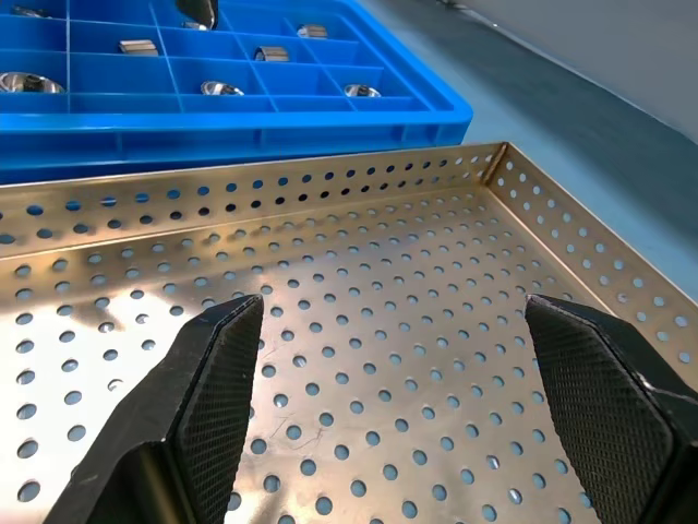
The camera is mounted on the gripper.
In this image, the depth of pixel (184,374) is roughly 6.6 centimeters.
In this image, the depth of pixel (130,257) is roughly 21.5 centimeters.
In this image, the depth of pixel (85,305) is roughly 19.1 centimeters.
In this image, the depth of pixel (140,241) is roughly 22.3 centimeters.
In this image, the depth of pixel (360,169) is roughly 26.6 centimeters.
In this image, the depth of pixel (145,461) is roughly 5.7 centimeters.
